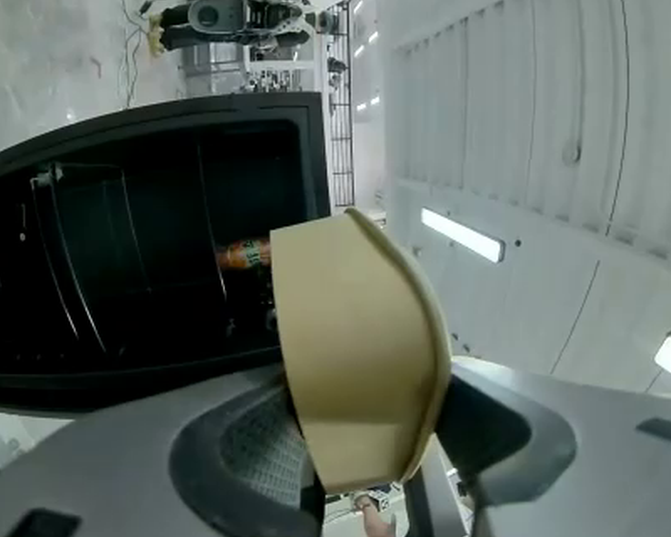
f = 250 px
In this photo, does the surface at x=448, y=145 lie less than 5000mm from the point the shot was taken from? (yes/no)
yes

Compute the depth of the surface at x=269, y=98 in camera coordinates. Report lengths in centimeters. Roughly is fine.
About 26cm.

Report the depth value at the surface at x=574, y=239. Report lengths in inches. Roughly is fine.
Looks like 48in.

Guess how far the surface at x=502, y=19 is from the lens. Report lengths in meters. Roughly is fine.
About 1.15m.

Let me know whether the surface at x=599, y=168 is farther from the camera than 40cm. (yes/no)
yes

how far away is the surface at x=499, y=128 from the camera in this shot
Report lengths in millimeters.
I'd say 1609mm.

